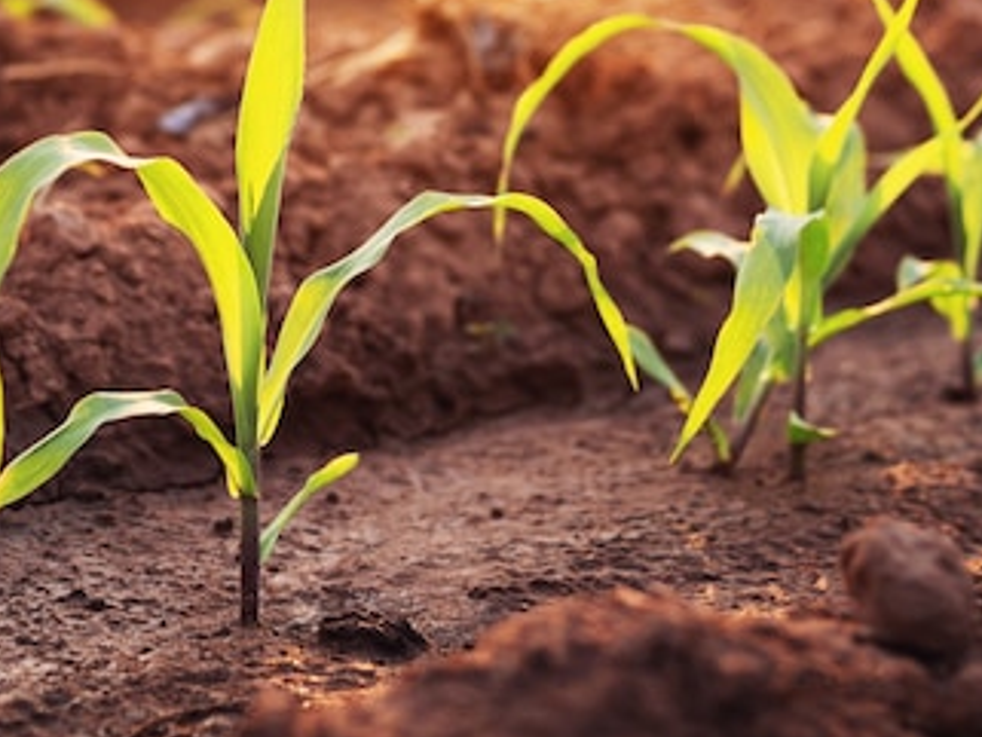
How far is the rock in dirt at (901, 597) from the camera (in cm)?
155.6
